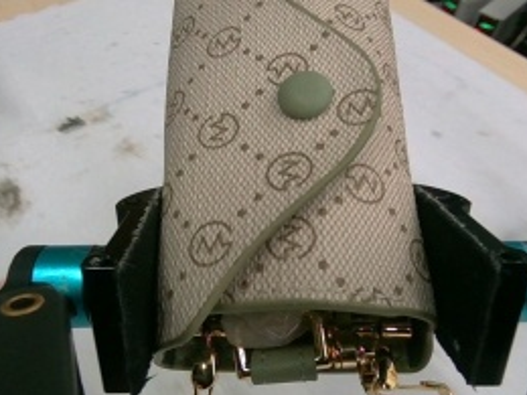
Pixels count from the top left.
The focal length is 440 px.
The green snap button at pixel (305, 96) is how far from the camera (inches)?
approximately 3 in
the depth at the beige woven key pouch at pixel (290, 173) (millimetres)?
approximately 85 mm
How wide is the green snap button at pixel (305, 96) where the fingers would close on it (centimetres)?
approximately 1 cm
